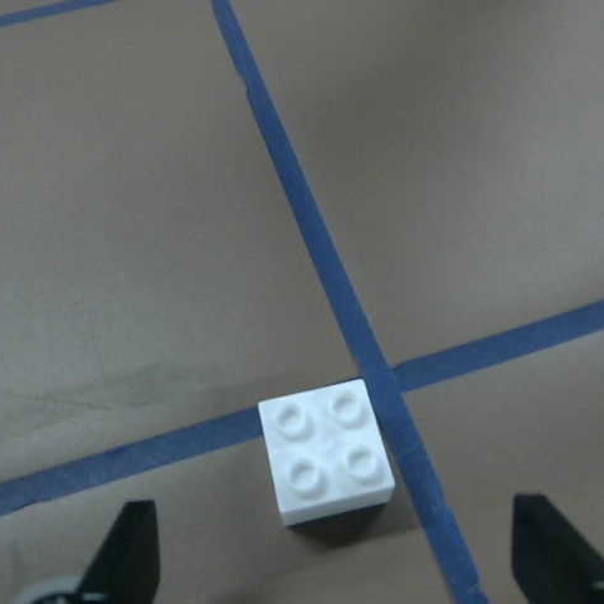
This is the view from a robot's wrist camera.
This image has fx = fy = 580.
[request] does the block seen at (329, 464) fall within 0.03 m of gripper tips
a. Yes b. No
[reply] a. Yes
